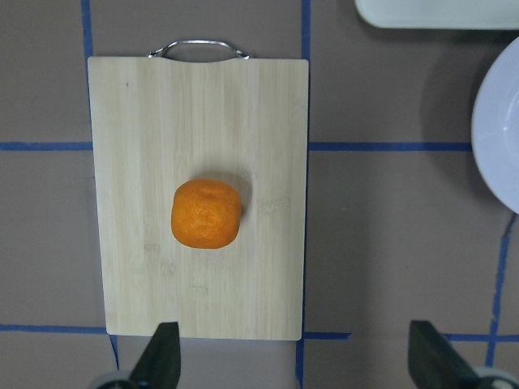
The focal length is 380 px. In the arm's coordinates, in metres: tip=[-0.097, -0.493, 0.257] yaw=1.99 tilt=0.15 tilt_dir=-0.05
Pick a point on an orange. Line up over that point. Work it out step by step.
Orange: at (206, 213)
Where the gripper would land: (288, 197)
Error right in the picture ~ -0.077 m
Error up in the picture ~ -0.004 m
Picture right, in the arm's axes = (cos(yaw), sin(yaw)) = (cos(1.99), sin(1.99)) = (-0.407, 0.913)
Picture up, in the arm's axes = (-sin(yaw), cos(yaw)) = (-0.913, -0.407)
Move = error right * picture right + error up * picture up = -0.077 * (-0.407, 0.913) + (-0.004) * (-0.913, -0.407) = (0.035, -0.069) m
Target = tip + move = (-0.097, -0.493) + (0.035, -0.069) = (-0.062, -0.562) m
Length of the move = sqrt(0.035**2 + (-0.069)**2) = 0.077 m
Lined up already (within 0.02 m)? 0.077 >= 0.02, so no
